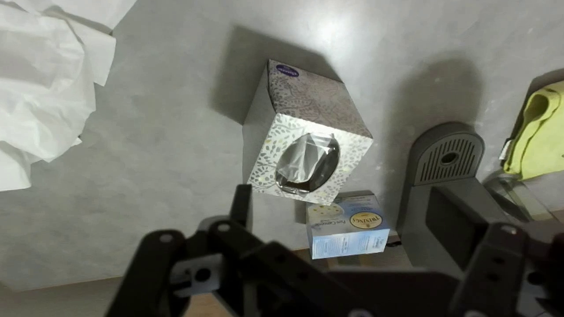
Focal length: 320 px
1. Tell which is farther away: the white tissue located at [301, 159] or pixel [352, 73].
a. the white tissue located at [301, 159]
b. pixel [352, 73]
b
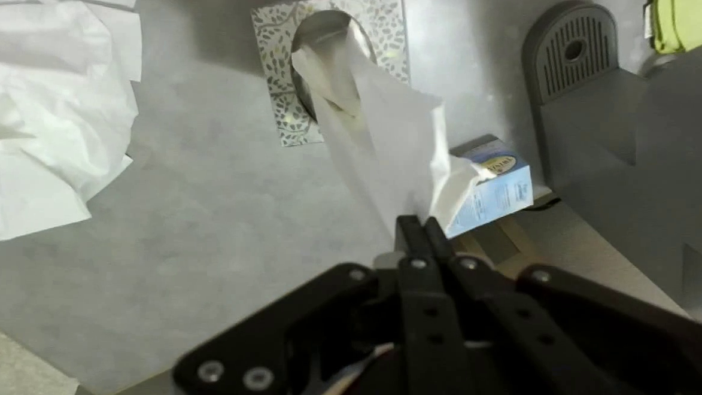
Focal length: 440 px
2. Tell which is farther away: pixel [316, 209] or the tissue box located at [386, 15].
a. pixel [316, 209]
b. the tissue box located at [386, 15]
a
